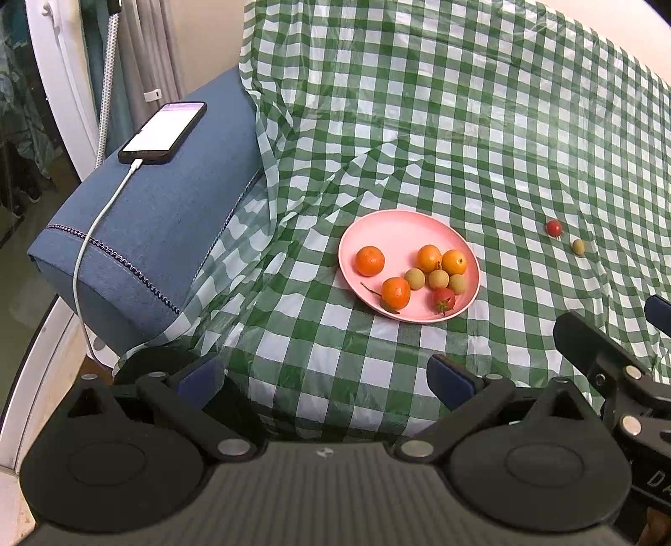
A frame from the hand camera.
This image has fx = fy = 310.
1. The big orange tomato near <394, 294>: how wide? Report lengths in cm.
3.5 cm.
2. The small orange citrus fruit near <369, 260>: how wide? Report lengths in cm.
3.8 cm.
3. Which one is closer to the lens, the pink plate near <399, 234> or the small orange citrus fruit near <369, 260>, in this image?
The small orange citrus fruit.
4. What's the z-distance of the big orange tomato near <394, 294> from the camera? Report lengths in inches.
14.1 in.
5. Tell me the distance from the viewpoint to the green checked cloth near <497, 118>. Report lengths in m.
0.560 m.
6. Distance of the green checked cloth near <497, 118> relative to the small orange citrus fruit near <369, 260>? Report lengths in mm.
506 mm.
